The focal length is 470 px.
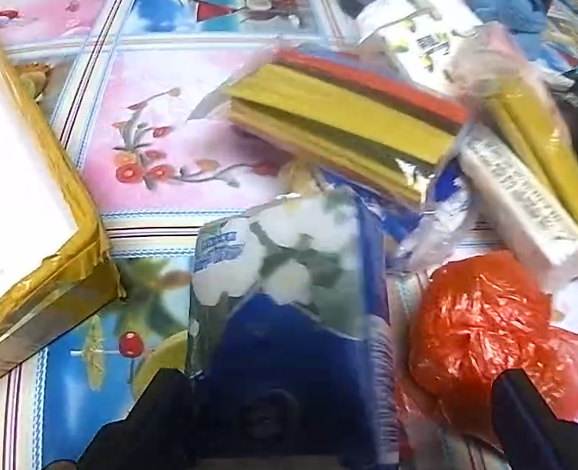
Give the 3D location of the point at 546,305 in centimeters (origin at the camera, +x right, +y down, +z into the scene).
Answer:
(8.6, 2.4, 14.0)

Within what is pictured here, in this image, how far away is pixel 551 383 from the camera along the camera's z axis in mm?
124

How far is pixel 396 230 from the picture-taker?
0.167m

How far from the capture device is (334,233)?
4.51 inches

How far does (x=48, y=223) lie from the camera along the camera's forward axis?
172 mm

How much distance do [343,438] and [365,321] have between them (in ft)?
0.087

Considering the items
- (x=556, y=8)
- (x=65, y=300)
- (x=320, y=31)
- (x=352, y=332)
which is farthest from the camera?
(x=556, y=8)

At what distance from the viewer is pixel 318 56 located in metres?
0.188

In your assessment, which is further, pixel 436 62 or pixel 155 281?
pixel 436 62

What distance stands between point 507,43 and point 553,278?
0.119m

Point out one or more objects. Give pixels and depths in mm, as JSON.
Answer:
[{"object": "crumpled orange plastic bag", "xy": [479, 329], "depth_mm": 135}, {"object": "blue tissue pack", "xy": [297, 313], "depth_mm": 106}]

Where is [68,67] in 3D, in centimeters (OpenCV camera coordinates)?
(-13.1, -9.7, 24.3)

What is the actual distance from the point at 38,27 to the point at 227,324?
11.01 inches

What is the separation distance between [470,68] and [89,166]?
0.177m

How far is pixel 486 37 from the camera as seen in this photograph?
198mm

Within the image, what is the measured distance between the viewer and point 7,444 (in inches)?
4.82

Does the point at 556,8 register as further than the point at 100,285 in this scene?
Yes

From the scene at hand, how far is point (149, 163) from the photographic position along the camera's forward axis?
0.204 m
